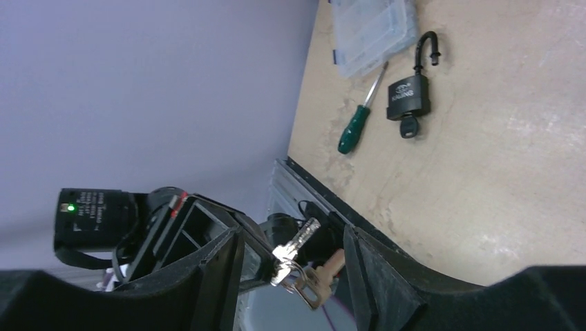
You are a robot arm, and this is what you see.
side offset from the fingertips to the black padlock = right: 146 mm
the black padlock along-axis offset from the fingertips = 243 mm
